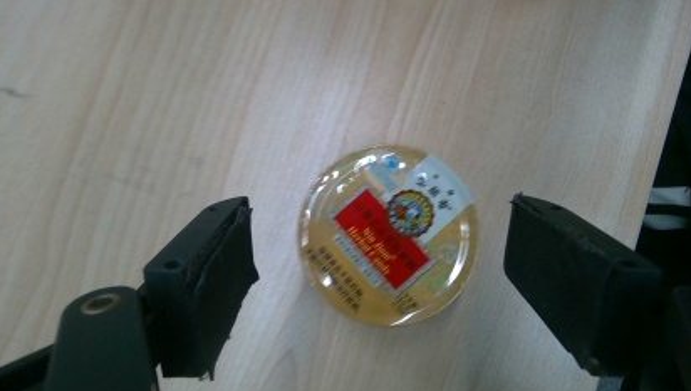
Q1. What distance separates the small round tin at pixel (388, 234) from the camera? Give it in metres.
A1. 0.14 m

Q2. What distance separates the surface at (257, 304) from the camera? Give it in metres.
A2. 0.16 m

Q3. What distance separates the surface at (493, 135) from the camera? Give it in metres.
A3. 0.16 m

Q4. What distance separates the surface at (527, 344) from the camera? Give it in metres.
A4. 0.15 m

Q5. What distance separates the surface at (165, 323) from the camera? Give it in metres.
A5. 0.07 m

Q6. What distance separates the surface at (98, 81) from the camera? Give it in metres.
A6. 0.17 m

